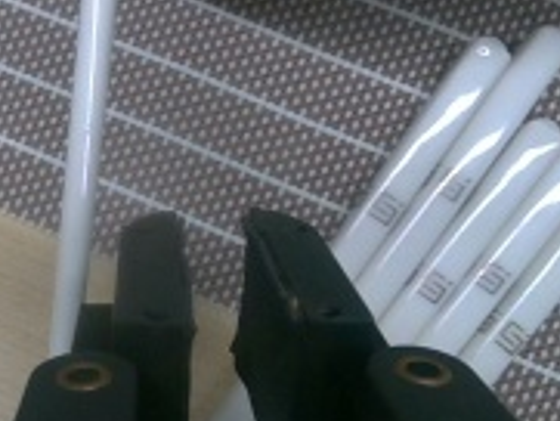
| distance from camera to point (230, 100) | 13 cm |
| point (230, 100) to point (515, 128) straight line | 5 cm |
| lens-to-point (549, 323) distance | 13 cm |
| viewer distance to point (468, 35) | 13 cm |
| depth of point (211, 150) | 13 cm |
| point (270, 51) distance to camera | 13 cm |
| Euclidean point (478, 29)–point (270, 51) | 4 cm |
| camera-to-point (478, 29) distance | 13 cm |
